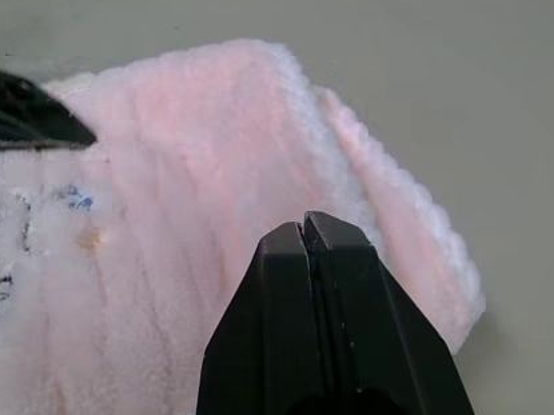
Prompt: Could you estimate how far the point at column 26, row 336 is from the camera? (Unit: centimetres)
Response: 12.1 centimetres

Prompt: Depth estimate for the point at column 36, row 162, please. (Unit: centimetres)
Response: 16.9 centimetres

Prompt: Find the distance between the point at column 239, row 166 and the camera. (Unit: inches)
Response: 6.8 inches

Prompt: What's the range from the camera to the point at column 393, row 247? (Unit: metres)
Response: 0.158 metres

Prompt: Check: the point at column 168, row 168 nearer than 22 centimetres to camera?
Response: yes

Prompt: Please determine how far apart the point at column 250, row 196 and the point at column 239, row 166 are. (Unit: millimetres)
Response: 15 millimetres

